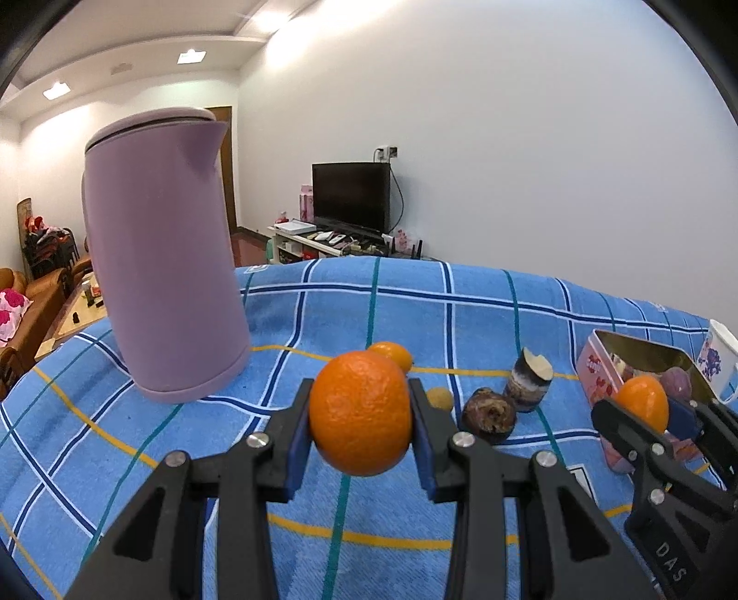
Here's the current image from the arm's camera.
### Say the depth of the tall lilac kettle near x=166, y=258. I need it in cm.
16.2 centimeters

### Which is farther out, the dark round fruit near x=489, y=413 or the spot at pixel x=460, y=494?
the dark round fruit near x=489, y=413

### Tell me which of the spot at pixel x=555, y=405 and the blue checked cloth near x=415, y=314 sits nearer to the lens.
the spot at pixel x=555, y=405

